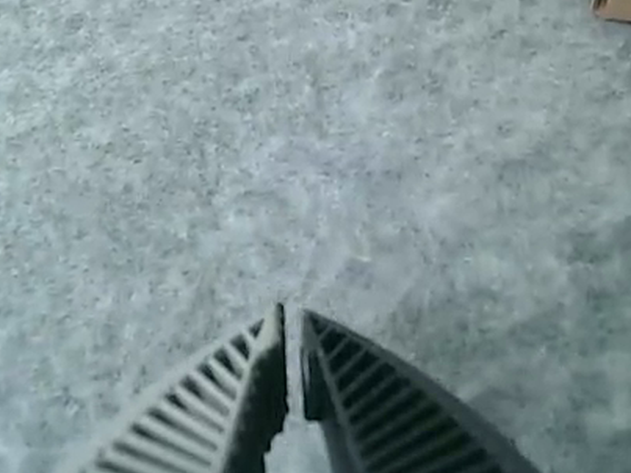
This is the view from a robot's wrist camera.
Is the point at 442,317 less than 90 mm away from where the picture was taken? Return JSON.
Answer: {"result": false}
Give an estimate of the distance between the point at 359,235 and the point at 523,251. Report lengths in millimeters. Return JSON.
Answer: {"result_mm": 44}
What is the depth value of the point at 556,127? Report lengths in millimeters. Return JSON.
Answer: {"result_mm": 195}
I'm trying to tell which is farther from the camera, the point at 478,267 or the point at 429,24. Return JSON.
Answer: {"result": "point at 429,24"}
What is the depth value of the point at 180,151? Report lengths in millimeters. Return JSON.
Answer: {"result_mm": 210}
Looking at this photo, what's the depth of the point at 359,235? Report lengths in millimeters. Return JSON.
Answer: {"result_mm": 191}
